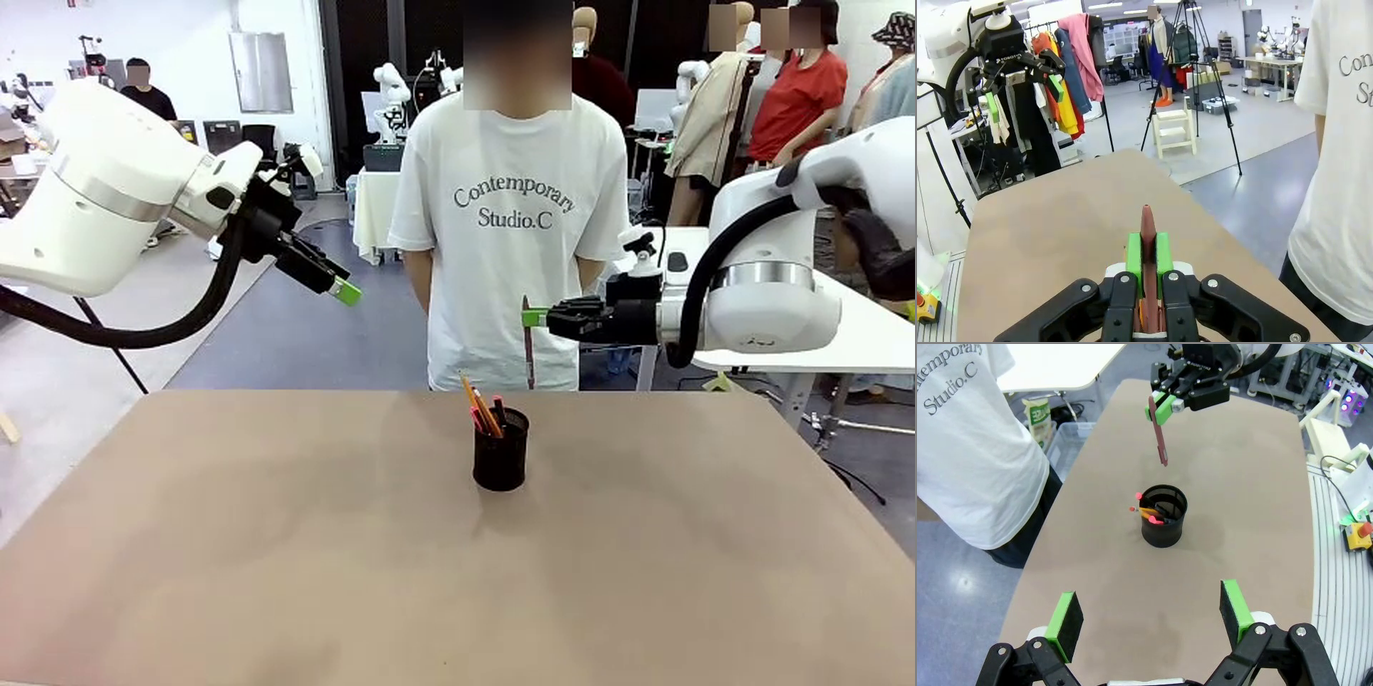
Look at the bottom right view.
Checking the point at (1149, 560) against the point at (1327, 513), the one with less depth is the point at (1149, 560).
Checking the point at (1300, 504) against the point at (941, 435), the one with less depth is the point at (941, 435).
Checking the point at (1042, 530) against the point at (1083, 392), the one with less depth is the point at (1042, 530).
The picture puts the point at (1284, 415) at a depth of 701 mm.
As the crow flies, the point at (1083, 392) to the point at (1042, 530) is 2150 mm.
